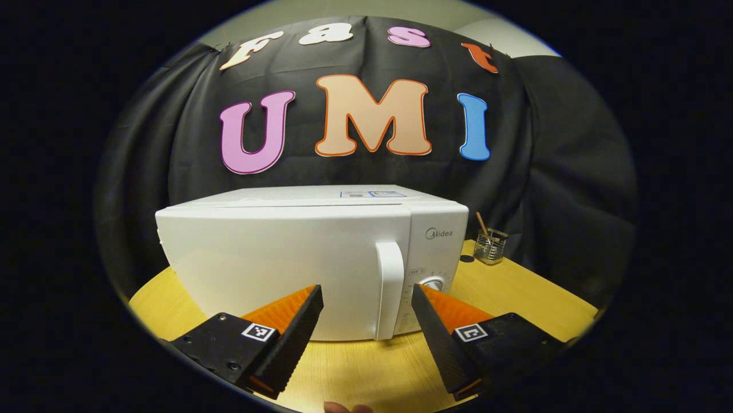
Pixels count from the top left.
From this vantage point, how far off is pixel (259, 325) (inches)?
2.5 inches
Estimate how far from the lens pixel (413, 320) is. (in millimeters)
200 millimeters
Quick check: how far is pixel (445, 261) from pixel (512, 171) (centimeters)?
68.4 centimeters
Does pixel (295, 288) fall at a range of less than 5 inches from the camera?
No
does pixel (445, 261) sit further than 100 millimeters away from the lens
Yes
